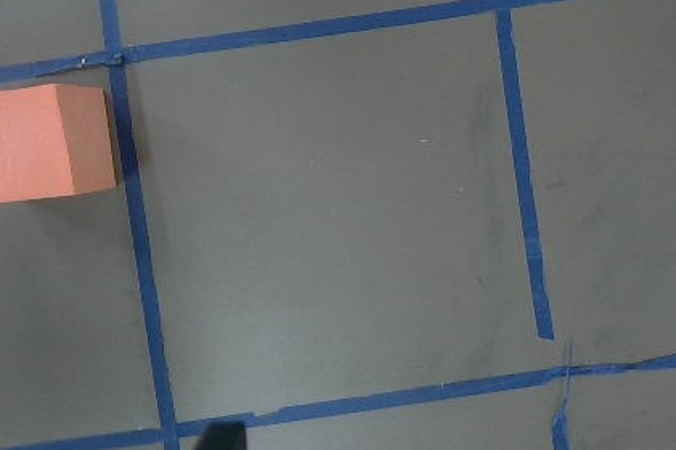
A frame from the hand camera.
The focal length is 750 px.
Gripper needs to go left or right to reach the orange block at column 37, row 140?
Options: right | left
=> left
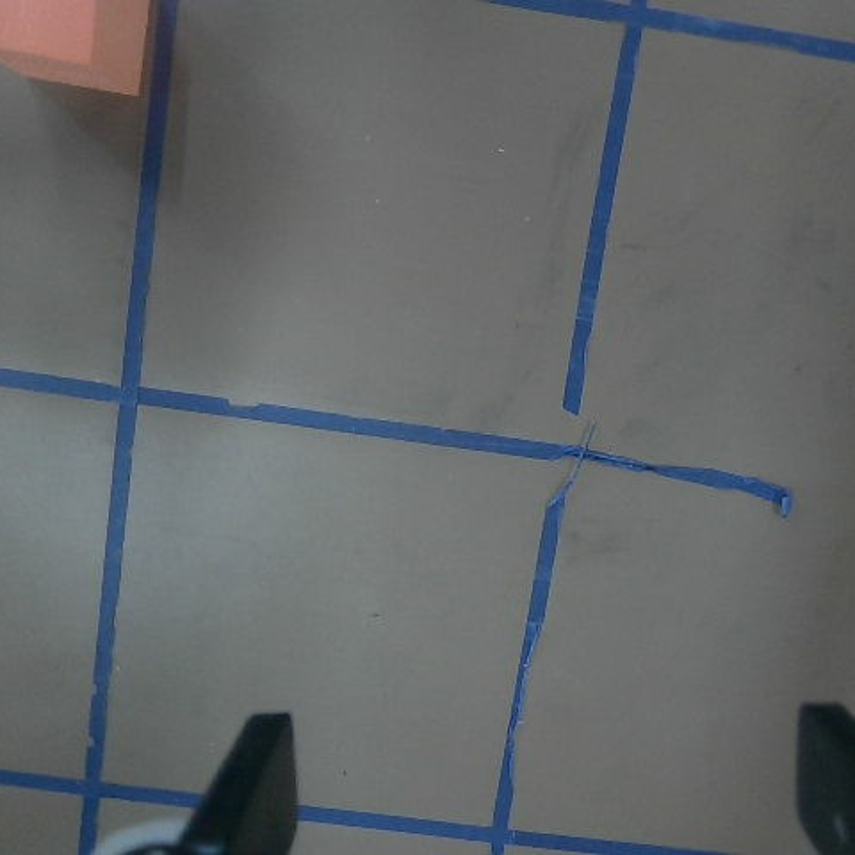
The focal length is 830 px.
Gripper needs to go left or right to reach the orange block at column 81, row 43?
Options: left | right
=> left
